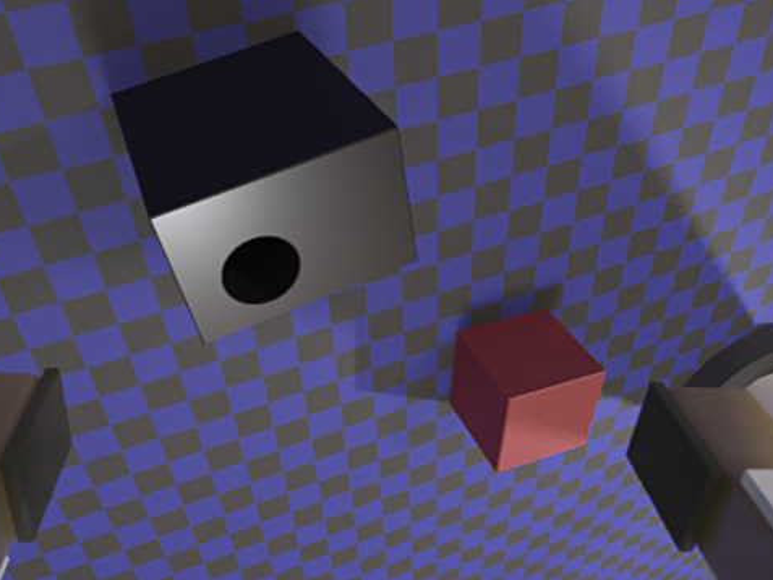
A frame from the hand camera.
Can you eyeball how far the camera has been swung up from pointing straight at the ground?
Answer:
44 degrees.
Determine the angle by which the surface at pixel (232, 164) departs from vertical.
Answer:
0 degrees.
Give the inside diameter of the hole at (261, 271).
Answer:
0.021 m.
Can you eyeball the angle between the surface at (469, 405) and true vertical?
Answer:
0 degrees.
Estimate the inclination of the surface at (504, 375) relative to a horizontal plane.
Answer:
90 degrees.
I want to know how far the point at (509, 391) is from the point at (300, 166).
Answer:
0.179 m.
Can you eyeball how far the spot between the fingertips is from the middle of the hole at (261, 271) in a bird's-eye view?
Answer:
0.032 m.
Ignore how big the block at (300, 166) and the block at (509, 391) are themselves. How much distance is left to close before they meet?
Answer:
0.126 m.
